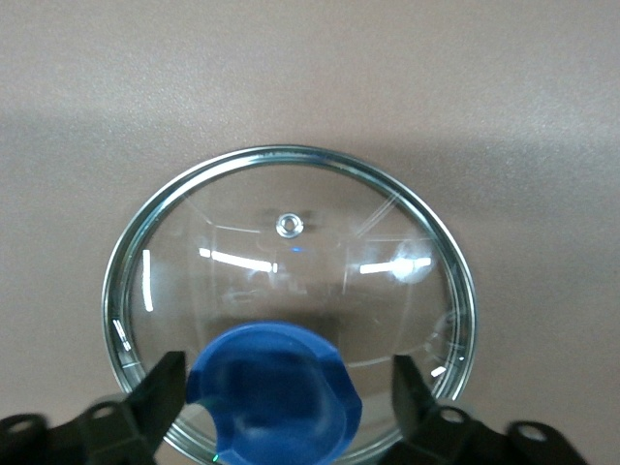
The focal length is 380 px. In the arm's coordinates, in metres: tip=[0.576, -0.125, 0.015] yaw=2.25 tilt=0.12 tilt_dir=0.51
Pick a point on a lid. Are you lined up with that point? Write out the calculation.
Lid: at (302, 236)
Where the gripper would land: (289, 378)
Gap right in the image ≈ 0.006 m
Gap up in the image ≈ 0.060 m
Image right, in the arm's axes = (cos(yaw), sin(yaw)) = (cos(2.25), sin(2.25)) = (-0.628, 0.778)
Image up, in the arm's axes = (-sin(yaw), cos(yaw)) = (-0.778, -0.628)
Move = gap right × image right + gap up × image up = 0.006 × (-0.628, 0.778) + 0.060 × (-0.778, -0.628) = (-0.050, -0.033) m
New position = tip + move = (0.576, -0.125) + (-0.050, -0.033) = (0.526, -0.158) m
Distance to move = √((-0.050)² + (-0.033)²) = 0.060 m
Lined up (within 0.02 m)? 0.060 ≥ 0.02, so no
